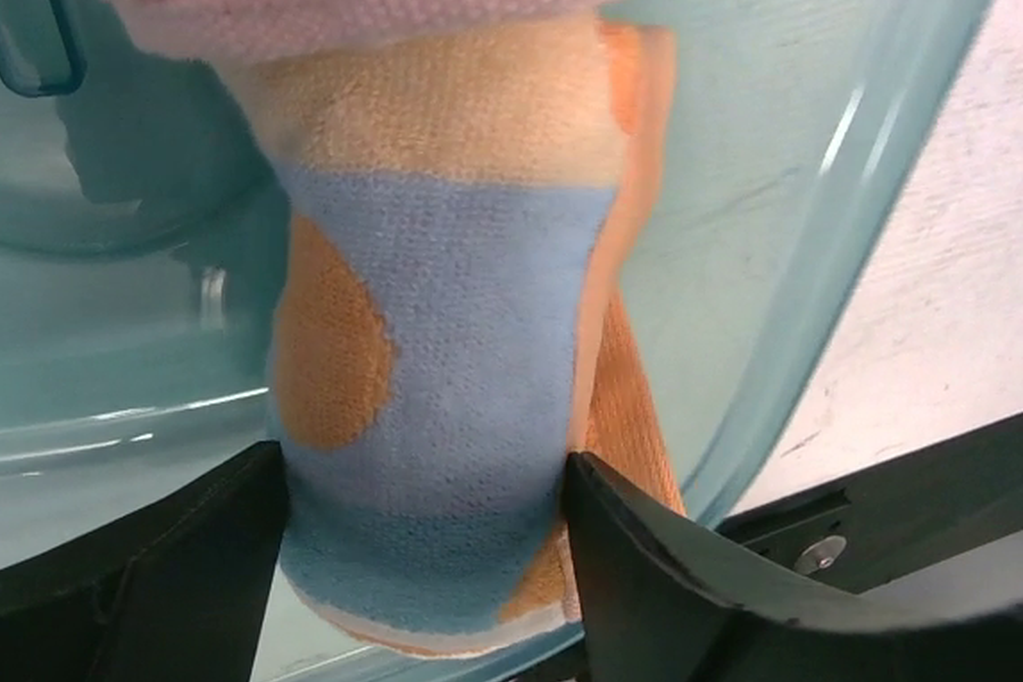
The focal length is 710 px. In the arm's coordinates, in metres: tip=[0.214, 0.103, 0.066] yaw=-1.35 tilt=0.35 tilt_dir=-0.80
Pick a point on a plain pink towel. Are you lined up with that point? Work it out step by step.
Plain pink towel: pixel (231, 4)
Going straight down, the gripper lands at: (424, 463)
Offset right in the picture ≈ -0.023 m
Offset up in the picture ≈ 0.090 m
Picture right, in the arm's axes = (cos(yaw), sin(yaw)) = (cos(-1.35), sin(-1.35)) = (0.219, -0.976)
Picture up, in the arm's axes = (-sin(yaw), cos(yaw)) = (0.976, 0.219)
Move = offset right × picture right + offset up × picture up = -0.023 × (0.219, -0.976) + 0.090 × (0.976, 0.219) = (0.083, 0.042) m
New position = tip + move = (0.214, 0.103) + (0.083, 0.042) = (0.297, 0.145) m
Distance to move = √(0.083² + 0.042²) = 0.093 m
Lined up (within 0.02 m)? 0.093 ≥ 0.02, so no
